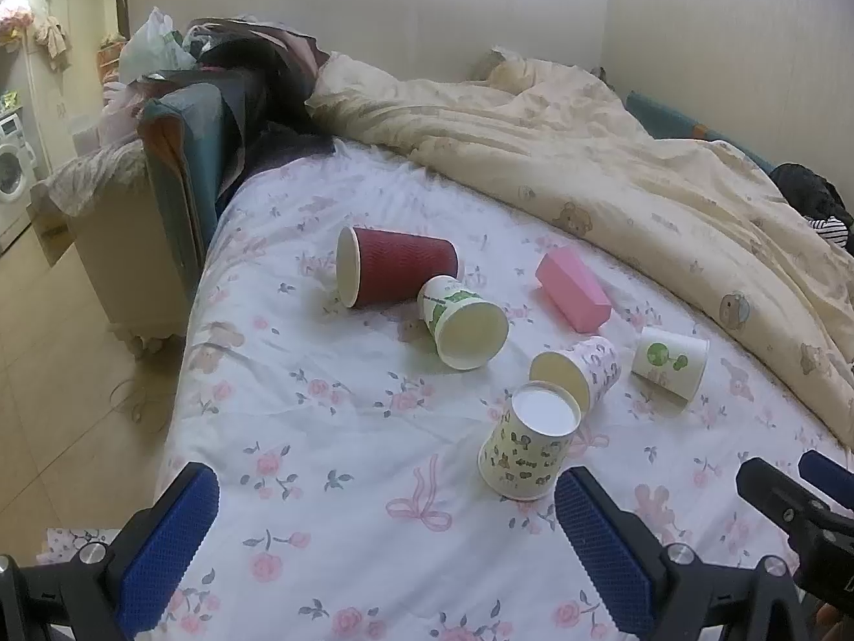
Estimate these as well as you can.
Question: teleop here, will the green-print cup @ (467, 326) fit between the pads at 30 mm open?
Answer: No.

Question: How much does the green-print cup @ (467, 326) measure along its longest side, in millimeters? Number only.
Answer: 90

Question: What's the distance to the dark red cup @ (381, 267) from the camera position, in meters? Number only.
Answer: 0.384

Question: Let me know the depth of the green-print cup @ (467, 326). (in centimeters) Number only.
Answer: 34.5

